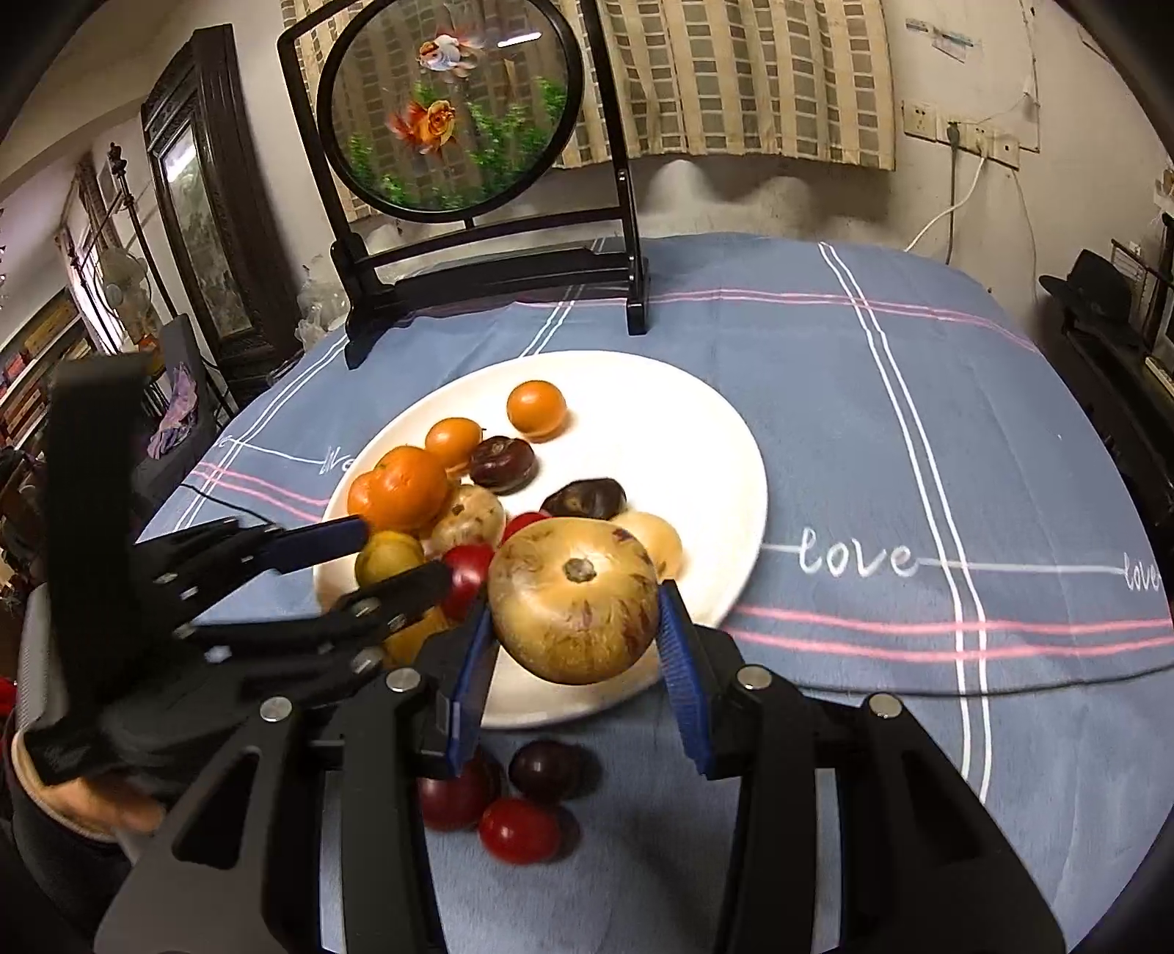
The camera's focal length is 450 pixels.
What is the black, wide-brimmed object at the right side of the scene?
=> A hat
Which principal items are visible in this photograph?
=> Gripper, assorted produce, plate, tablecloth, framed fish decoration, curtain, wall sockets
How far is the black stand seen at (502,284) to the red tomato seen at (522,830) in meters?
=> 0.486
how wide the round tan fruit seen at (577,588) is in meters?
=> 0.043
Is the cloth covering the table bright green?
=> No, the cloth is blue.
